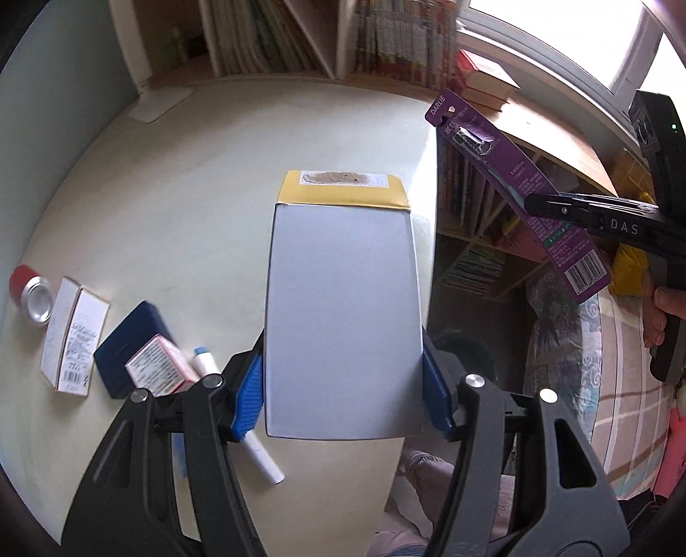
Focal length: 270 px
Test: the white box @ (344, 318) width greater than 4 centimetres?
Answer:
yes
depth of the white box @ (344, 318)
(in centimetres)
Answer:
approximately 9.5 centimetres
